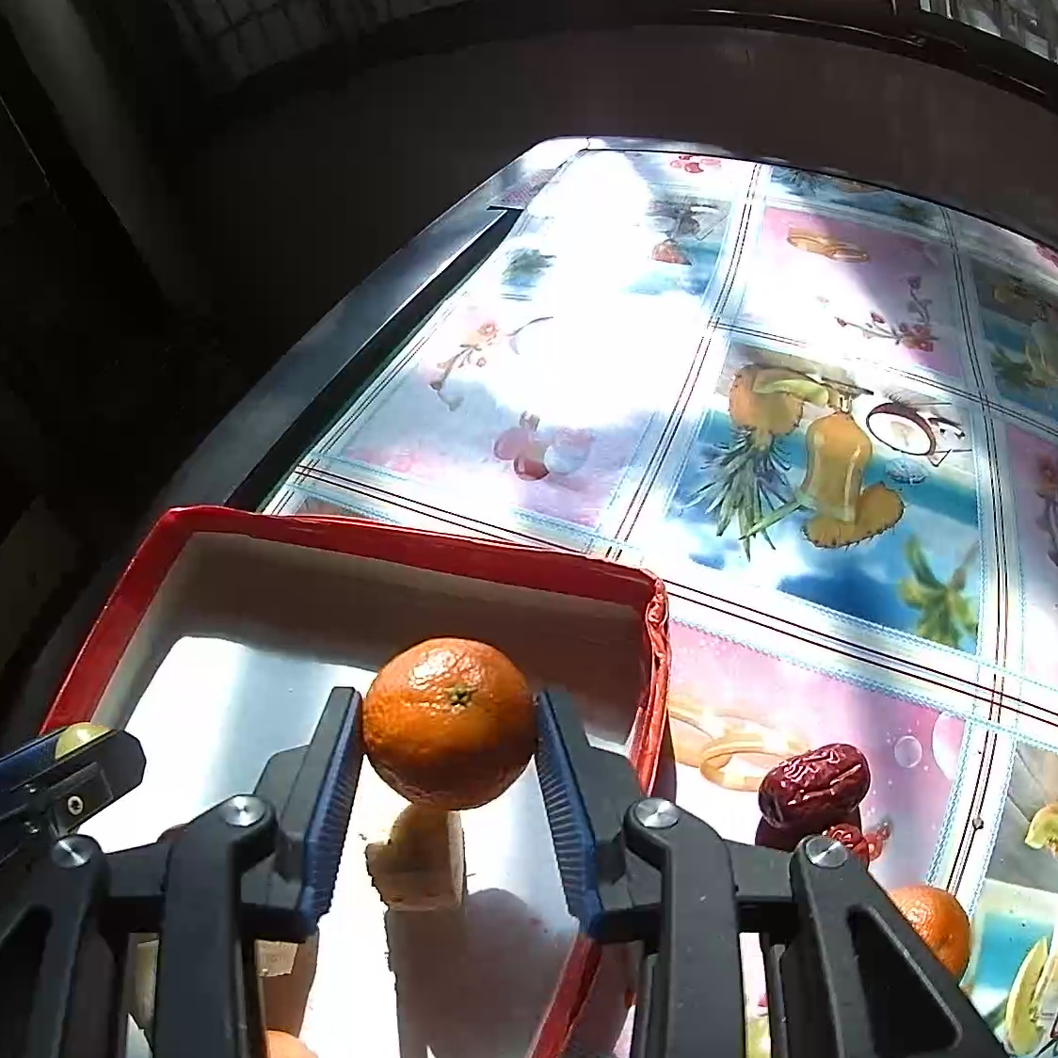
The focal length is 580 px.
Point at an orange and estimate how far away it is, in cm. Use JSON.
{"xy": [449, 713], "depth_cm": 10.8}
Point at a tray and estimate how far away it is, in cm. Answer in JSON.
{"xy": [439, 1019], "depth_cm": 12.1}
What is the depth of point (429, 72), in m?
0.944
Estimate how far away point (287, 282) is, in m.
1.635
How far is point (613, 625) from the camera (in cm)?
16.6
